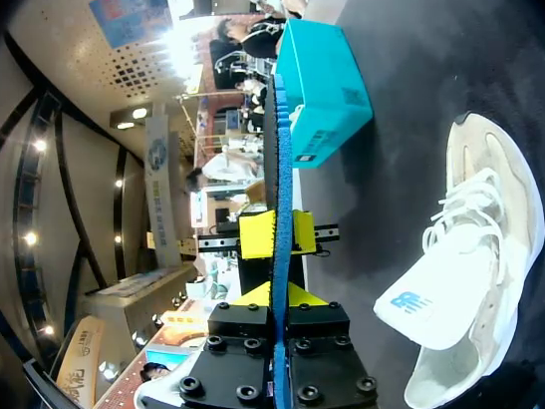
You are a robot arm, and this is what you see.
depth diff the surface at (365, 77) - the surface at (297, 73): -0.24 m
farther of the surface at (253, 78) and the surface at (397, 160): the surface at (253, 78)
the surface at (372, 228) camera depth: 0.39 m
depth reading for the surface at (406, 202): 0.29 m
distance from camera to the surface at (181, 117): 5.98 m
